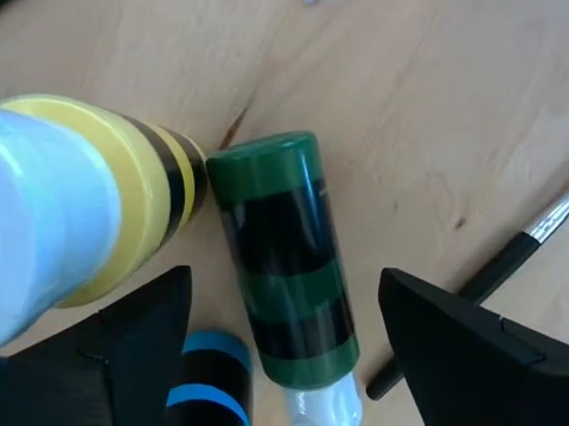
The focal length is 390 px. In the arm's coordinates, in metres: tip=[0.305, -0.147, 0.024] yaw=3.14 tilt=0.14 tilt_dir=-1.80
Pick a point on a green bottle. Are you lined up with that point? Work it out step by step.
Green bottle: pixel (288, 265)
Where the gripper would land: (284, 283)
Gap right in the image ≈ 0.001 m
Gap up in the image ≈ 0.006 m
Image right, in the arm's axes = (cos(yaw), sin(yaw)) = (cos(3.14), sin(3.14)) = (-1.000, 0.002)
Image up, in the arm's axes = (-sin(yaw), cos(yaw)) = (-0.002, -1.000)
Move = gap right · image right + gap up · image up = 0.001 · (-1.000, 0.002) + 0.006 · (-0.002, -1.000) = (-0.001, -0.006) m
New position = tip + move = (0.305, -0.147) + (-0.001, -0.006) = (0.304, -0.153) m
Length of the move = √((-0.001)² + (-0.006)²) = 0.006 m
Lined up (within 0.02 m)? 0.006 < 0.02, so yes
